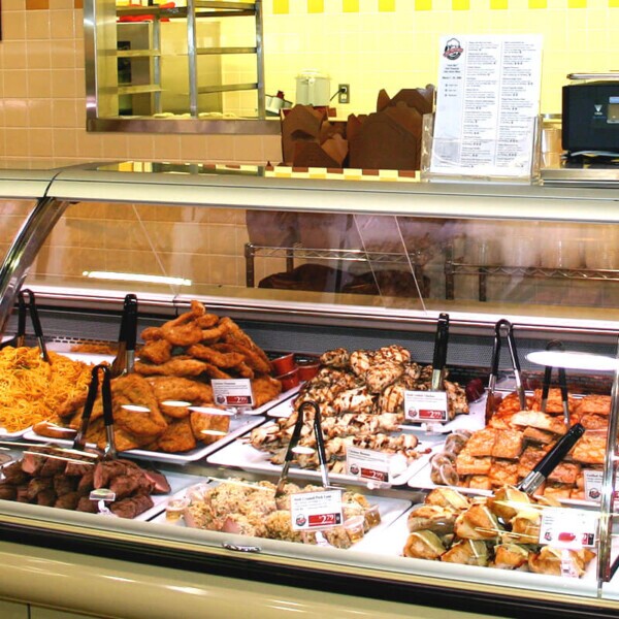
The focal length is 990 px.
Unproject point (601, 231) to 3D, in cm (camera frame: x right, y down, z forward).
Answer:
(73, -20, 249)

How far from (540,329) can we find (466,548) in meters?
0.80

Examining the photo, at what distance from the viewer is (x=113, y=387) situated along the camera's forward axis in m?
2.62

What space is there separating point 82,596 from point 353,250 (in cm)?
114

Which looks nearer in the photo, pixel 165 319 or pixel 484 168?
pixel 484 168

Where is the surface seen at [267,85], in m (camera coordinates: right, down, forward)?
(-0.31, -1.67, 7.39)

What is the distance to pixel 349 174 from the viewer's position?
8.36 feet

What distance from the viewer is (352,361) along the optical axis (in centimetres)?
277

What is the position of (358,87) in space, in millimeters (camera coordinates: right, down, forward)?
(349, -1582, 7078)

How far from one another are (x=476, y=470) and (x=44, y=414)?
44.6 inches

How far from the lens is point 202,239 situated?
2797mm

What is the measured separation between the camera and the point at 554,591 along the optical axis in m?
1.89

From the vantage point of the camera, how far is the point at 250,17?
751 centimetres

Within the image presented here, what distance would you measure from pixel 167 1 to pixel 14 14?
4.97 feet

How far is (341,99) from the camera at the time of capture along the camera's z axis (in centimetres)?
712

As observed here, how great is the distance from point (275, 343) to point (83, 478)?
0.79 m

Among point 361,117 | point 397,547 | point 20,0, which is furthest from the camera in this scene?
point 20,0

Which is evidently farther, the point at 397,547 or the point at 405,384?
the point at 405,384

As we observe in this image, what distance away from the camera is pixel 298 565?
2055 mm

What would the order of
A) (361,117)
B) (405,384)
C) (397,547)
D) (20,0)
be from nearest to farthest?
(397,547)
(405,384)
(361,117)
(20,0)

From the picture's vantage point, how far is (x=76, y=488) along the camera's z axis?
2.33 meters

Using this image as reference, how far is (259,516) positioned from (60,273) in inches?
46.2

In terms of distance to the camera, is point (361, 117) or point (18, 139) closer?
point (361, 117)
